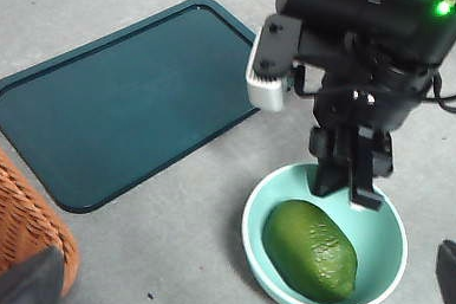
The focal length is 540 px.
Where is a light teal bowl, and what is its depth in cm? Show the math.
Pixel: (376, 234)
Endpoints: (245, 211), (398, 280)
Span in pixels = √((398 − 245)² + (280 − 211)²) = 168 px
Real span ≈ 12.0 cm
Distance = focal length × real span ÷ span in pixels = 540 × 12.0 ÷ 168 = 38.6 cm
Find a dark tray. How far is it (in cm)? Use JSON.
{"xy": [103, 116], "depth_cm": 49.1}
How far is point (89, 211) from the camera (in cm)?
43.3
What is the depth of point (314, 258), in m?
0.387
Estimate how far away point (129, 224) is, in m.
0.431
